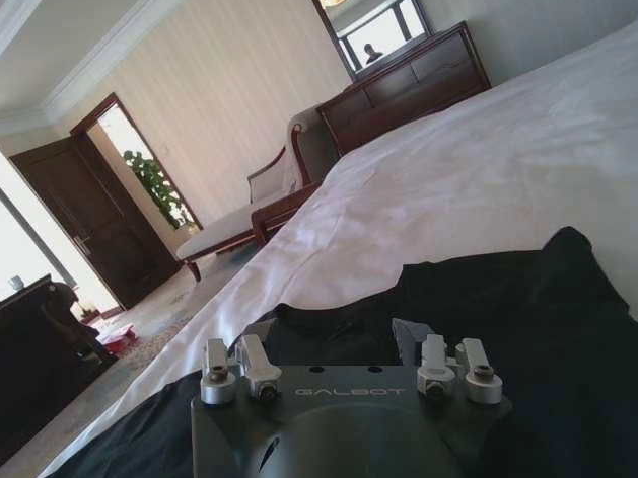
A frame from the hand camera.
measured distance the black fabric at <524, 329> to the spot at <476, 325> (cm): 4
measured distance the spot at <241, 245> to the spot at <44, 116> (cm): 265
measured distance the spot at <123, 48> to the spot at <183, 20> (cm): 72
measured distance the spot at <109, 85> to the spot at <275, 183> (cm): 208
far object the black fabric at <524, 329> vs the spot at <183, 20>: spot at <183, 20>
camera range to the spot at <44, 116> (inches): 171
